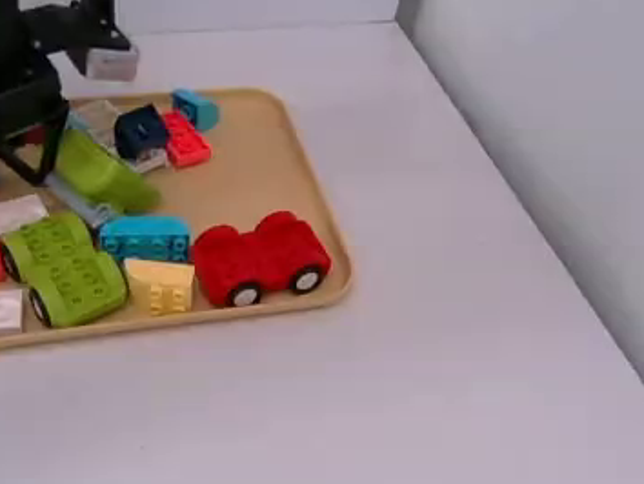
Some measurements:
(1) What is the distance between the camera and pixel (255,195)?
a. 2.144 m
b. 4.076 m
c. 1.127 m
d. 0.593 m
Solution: d. 0.593 m
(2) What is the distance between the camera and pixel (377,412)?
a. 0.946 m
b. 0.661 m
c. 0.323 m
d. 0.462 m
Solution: d. 0.462 m
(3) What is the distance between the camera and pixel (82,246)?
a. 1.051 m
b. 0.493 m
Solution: b. 0.493 m
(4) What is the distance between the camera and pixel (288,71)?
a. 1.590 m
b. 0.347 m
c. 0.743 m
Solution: c. 0.743 m
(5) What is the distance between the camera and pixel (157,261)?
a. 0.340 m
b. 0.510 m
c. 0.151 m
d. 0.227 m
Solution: b. 0.510 m
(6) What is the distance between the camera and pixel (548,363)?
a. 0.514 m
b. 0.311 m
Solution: a. 0.514 m
